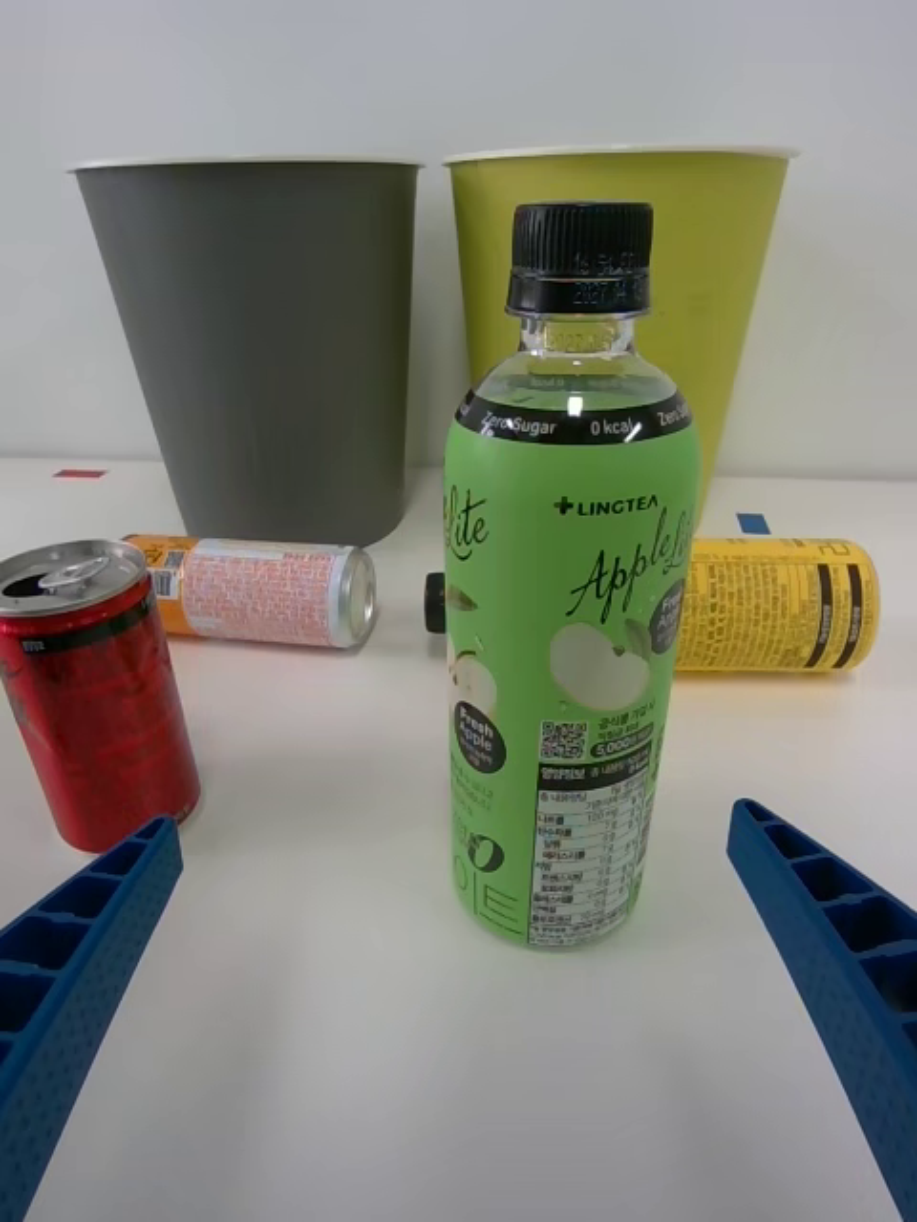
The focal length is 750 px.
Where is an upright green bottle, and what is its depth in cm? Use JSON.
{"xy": [558, 631], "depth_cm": 17.4}
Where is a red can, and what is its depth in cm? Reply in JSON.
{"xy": [92, 697], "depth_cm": 23.6}
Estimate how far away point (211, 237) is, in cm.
37.2
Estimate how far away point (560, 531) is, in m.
0.162
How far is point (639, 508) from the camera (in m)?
0.161
